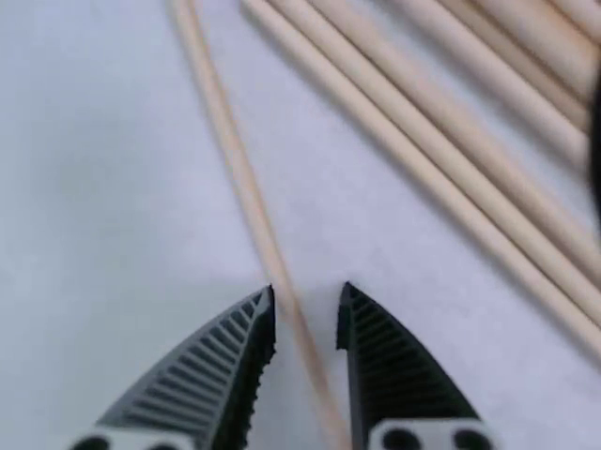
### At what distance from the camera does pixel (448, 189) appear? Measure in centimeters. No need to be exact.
12 centimeters

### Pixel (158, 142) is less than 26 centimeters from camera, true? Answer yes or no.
yes

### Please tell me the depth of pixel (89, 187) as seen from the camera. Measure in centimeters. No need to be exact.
14 centimeters

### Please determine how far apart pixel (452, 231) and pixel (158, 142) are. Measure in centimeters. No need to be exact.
9 centimeters

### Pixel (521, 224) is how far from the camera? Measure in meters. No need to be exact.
0.12 meters

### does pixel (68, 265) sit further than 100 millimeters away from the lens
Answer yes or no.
yes

